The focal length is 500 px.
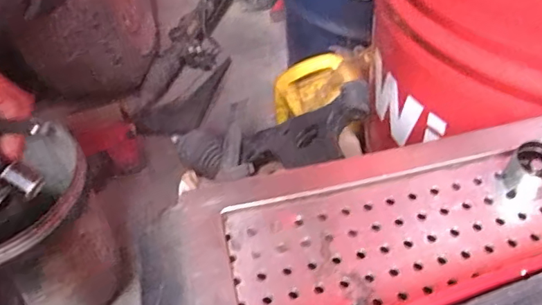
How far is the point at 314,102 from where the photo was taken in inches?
40.79

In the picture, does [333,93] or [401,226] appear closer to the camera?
[401,226]

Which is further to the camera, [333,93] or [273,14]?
[273,14]

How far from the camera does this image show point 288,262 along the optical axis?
0.312 metres

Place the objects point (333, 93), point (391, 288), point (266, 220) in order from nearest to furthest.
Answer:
point (391, 288), point (266, 220), point (333, 93)

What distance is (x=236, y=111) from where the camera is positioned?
1048mm

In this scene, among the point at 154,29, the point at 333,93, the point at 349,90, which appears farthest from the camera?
the point at 154,29

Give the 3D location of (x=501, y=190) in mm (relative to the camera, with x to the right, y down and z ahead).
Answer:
(159, 26, 334)

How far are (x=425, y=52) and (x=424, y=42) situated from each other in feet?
0.036

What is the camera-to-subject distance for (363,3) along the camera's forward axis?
3.325 feet

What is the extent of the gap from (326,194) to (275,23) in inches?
54.94

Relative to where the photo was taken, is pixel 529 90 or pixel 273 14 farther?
pixel 273 14

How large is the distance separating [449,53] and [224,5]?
51.05 inches

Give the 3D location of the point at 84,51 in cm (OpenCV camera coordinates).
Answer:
(-41.3, -22.3, 114.7)

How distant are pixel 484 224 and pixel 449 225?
0.024 metres

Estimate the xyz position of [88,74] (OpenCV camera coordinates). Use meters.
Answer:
(-0.402, -0.171, 1.135)

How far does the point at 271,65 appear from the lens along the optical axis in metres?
1.494

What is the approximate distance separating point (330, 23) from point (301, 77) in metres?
0.132

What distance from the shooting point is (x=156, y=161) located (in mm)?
1287

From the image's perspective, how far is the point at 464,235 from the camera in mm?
316

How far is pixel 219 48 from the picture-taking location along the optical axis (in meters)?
1.541

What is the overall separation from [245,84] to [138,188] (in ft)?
1.435

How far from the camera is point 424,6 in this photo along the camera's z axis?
1.760 ft
